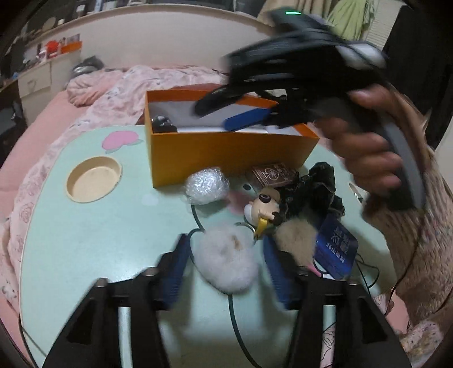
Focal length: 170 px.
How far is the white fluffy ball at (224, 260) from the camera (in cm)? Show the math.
Actual span ≈ 4.5 cm
Edges: (196, 266), (254, 254)
Span in pixels = √((254 − 196)² + (266 − 254)²) = 59 px
Distance = focal length × actual span ÷ span in pixels = 170 × 4.5 ÷ 59 = 13.0 cm
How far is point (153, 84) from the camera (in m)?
0.53
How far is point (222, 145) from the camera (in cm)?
17.2
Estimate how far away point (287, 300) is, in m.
0.07
